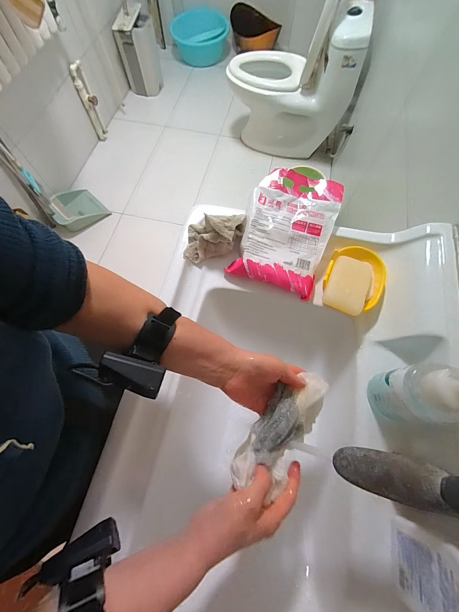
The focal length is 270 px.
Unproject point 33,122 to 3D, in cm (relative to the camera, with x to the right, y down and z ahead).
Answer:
(-116.5, -109.2, 158.9)

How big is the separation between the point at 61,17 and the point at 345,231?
1.94 metres

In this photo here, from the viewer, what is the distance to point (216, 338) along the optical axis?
1.132 feet

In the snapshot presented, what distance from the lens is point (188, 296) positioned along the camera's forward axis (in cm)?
50.4

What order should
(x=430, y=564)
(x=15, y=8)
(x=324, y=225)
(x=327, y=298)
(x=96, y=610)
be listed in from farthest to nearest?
(x=15, y=8) → (x=324, y=225) → (x=327, y=298) → (x=430, y=564) → (x=96, y=610)

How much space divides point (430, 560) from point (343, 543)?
12.4 centimetres

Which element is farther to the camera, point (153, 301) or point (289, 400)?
point (289, 400)

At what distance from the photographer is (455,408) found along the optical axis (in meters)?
0.30

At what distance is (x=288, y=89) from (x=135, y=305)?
1.80m

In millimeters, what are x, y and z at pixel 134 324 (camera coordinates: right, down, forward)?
(-110, 22, 308)

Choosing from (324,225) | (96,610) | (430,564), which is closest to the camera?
(96,610)

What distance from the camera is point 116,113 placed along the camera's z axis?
1.97m

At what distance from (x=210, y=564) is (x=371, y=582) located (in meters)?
0.24

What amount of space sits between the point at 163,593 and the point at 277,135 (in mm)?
2063

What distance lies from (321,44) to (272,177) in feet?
5.33

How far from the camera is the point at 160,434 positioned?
1.351 ft

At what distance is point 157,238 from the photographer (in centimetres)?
177.8

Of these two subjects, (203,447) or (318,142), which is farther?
(318,142)

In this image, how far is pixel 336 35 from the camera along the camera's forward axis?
1344 millimetres

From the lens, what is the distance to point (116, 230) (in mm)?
1722

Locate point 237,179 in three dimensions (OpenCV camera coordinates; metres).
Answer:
(0.064, -0.966, 2.046)

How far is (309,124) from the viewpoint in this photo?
160.2 centimetres

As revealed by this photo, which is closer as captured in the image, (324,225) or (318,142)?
(324,225)
